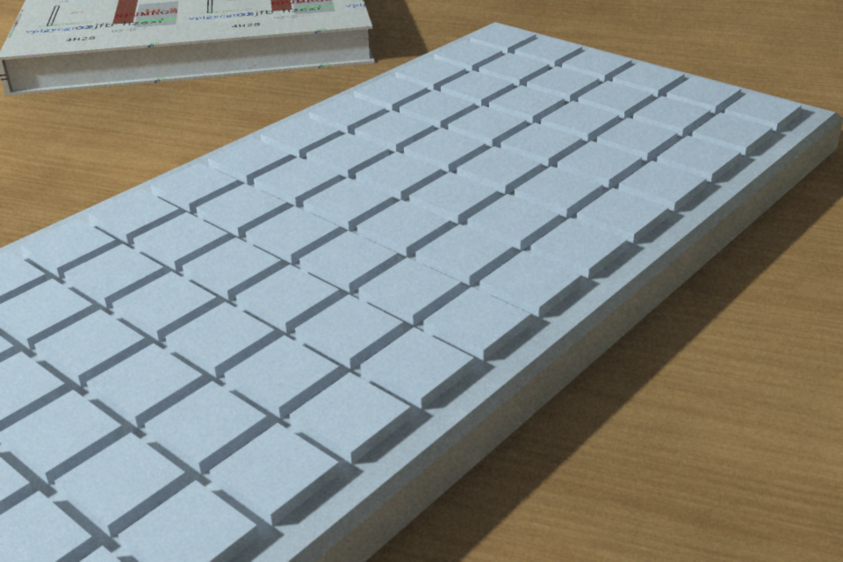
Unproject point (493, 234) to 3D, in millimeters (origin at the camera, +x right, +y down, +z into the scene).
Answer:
(17, -11, 242)

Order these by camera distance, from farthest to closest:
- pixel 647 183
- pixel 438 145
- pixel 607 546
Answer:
pixel 438 145
pixel 647 183
pixel 607 546

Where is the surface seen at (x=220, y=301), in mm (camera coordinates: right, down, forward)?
(-45, 5, 225)

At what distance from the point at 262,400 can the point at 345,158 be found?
0.099m

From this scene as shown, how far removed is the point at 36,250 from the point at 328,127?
0.090 meters

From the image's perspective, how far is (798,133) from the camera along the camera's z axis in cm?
28.6

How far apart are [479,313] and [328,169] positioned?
0.250ft

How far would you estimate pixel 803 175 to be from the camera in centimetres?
28.8

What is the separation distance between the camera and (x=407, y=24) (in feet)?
1.337

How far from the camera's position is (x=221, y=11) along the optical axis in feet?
1.258

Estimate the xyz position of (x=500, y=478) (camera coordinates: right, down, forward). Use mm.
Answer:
(15, 38, 197)

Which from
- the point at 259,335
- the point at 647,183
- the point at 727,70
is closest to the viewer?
the point at 259,335

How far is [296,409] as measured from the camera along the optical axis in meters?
0.190

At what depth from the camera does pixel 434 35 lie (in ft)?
1.300

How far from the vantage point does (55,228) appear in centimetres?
24.8

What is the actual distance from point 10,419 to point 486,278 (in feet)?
0.332

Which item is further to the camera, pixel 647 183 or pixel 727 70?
pixel 727 70

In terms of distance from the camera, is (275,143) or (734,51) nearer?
(275,143)

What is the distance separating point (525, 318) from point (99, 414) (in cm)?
8.7

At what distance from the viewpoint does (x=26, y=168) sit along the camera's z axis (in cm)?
31.2

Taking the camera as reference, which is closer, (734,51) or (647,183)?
(647,183)

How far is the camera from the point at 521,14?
0.413 metres

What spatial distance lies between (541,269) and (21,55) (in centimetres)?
22.1
